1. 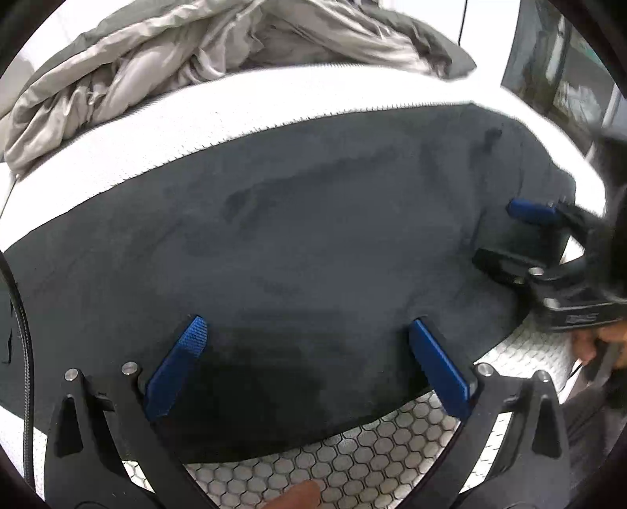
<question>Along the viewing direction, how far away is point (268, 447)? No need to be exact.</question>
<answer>around 10cm</answer>
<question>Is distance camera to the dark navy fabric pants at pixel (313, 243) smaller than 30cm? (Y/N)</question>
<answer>Y</answer>
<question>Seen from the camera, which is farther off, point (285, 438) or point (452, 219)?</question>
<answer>point (452, 219)</answer>
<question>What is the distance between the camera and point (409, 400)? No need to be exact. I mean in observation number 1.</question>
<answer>around 12cm</answer>
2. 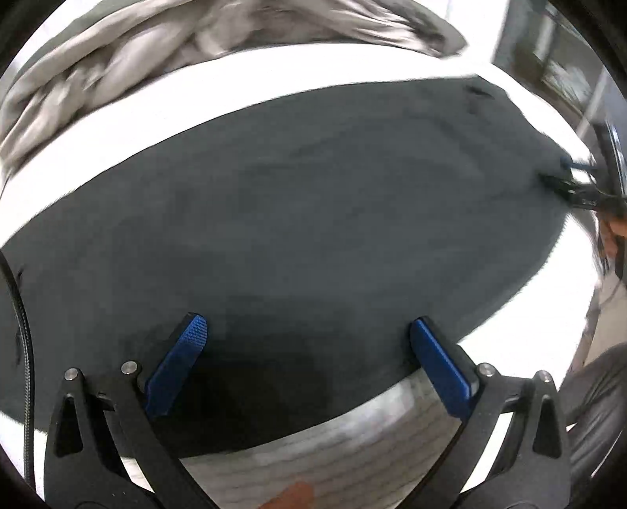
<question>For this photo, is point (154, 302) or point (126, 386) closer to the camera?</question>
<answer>point (126, 386)</answer>
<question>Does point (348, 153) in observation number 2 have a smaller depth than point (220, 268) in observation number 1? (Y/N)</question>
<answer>N</answer>
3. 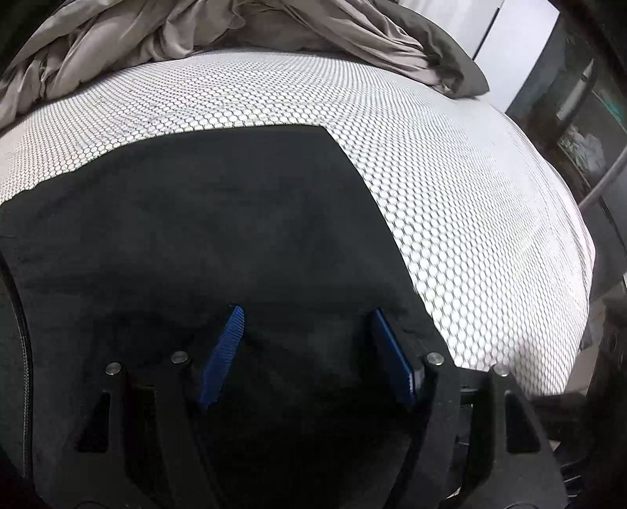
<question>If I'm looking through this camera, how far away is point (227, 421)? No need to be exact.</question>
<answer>around 9cm</answer>
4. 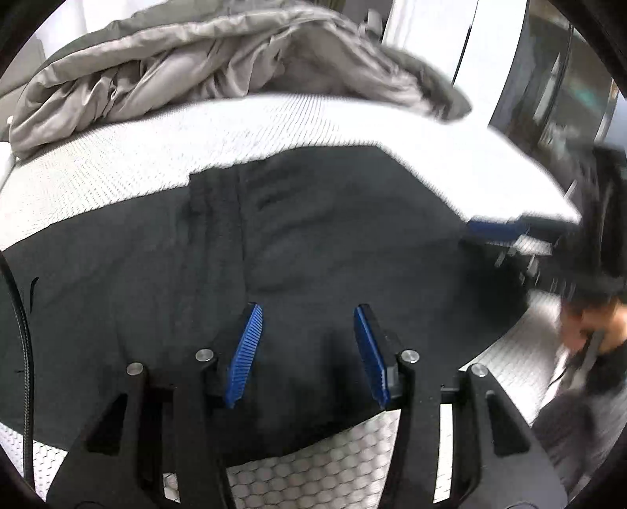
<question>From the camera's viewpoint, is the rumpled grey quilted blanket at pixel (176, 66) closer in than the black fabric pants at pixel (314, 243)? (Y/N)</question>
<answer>N</answer>
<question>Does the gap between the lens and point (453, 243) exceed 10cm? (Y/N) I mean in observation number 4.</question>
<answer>Y</answer>
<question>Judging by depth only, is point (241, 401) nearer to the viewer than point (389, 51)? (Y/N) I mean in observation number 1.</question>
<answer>Y</answer>
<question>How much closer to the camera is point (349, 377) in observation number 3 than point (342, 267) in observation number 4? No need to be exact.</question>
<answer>9cm</answer>
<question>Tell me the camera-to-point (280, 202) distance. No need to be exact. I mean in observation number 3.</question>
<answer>around 15cm</answer>
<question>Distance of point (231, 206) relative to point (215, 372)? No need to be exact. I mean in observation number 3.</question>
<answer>around 10cm</answer>
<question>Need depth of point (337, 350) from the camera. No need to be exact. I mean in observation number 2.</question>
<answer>around 12cm</answer>
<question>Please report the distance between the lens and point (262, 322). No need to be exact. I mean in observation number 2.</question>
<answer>around 12cm</answer>
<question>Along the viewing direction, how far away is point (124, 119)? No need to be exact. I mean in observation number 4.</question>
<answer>around 34cm</answer>
